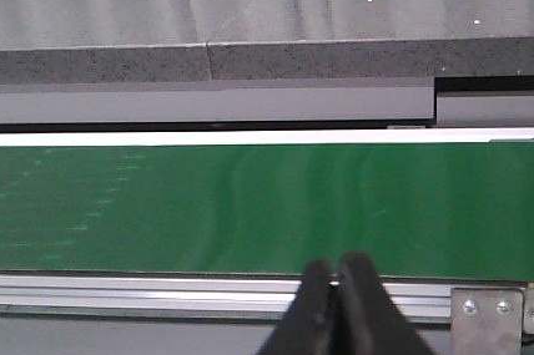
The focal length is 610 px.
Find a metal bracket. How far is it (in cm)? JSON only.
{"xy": [487, 313], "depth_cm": 29.2}
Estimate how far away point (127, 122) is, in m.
0.641
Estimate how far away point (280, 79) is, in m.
0.590
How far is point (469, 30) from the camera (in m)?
0.566
